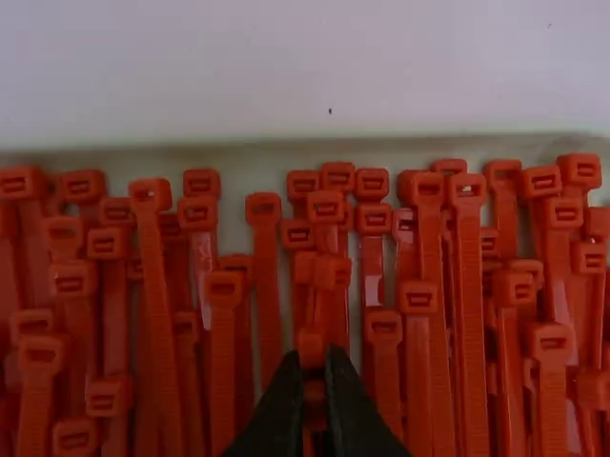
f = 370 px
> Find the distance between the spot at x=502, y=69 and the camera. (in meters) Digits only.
0.116
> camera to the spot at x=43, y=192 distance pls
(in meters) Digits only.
0.094
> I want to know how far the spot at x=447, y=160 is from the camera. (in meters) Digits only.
0.104
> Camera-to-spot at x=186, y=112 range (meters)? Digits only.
0.107
